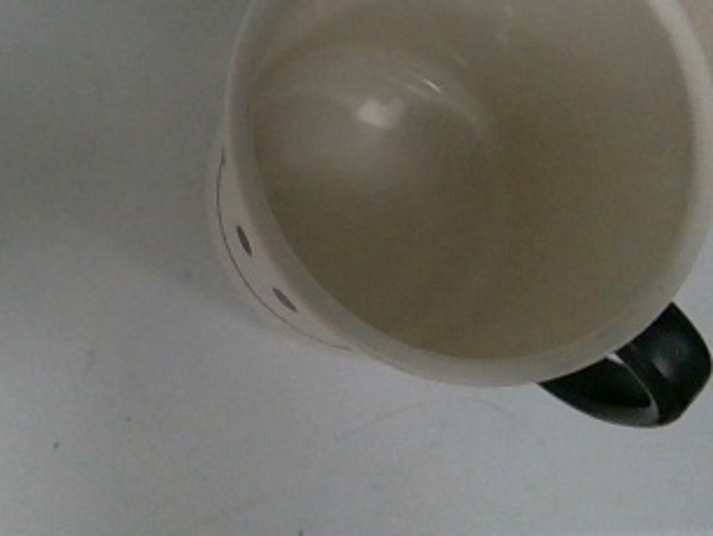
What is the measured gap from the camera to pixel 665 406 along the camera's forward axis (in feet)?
0.651

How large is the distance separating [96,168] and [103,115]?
1.4 cm

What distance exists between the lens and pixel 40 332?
0.229 meters

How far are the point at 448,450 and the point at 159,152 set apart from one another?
0.110m

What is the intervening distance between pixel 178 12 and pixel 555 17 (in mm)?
100

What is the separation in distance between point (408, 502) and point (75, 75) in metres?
0.143

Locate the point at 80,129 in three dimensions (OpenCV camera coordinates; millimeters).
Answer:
(-72, -36, 237)

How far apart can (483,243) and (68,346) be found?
0.114 m

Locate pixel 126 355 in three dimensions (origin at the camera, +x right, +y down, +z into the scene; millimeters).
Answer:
(-59, 22, 234)

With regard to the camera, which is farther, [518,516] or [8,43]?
[518,516]

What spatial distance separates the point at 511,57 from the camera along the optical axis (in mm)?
229

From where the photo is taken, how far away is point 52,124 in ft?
0.771

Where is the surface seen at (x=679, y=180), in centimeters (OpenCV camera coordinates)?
(6.2, -1.7, 18.9)

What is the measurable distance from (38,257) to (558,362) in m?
0.134

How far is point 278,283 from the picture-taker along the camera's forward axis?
17.0 centimetres

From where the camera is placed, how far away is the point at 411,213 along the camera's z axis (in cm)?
25.6

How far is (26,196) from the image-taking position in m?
0.231

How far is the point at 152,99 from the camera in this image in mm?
243

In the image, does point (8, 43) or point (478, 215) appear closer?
point (8, 43)

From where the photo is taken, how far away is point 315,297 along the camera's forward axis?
0.159 meters

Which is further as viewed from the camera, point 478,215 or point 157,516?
point 478,215
